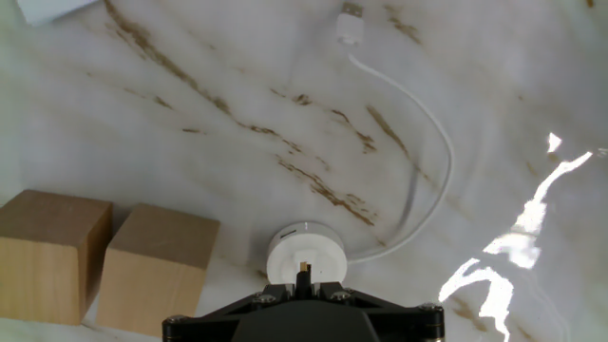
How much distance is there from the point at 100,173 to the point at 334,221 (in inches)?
6.64

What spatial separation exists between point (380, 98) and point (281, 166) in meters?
0.082

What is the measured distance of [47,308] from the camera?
0.876 ft

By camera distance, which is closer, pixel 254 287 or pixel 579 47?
pixel 579 47

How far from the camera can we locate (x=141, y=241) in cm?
26.8

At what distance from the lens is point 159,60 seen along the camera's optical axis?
26.8 cm

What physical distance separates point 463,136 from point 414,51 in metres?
0.070

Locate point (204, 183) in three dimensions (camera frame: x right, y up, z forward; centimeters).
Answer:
(-7.3, -0.5, 30.3)

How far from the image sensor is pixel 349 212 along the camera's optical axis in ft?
1.045

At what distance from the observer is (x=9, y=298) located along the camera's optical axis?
26.2cm

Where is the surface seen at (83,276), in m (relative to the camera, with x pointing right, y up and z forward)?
(-0.140, -0.062, 0.269)

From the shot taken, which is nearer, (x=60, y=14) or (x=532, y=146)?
(x=60, y=14)

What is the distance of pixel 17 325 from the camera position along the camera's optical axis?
342mm

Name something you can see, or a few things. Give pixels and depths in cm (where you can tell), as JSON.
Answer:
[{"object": "docking station", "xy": [304, 252], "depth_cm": 30.6}, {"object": "white cable", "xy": [448, 139]}, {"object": "loose white plug", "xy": [351, 22], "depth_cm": 25.8}]

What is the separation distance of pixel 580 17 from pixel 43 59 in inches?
13.23

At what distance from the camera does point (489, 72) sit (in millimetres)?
282

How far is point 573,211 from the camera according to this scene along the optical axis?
12.94 inches

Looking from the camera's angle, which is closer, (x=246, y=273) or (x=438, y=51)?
(x=438, y=51)
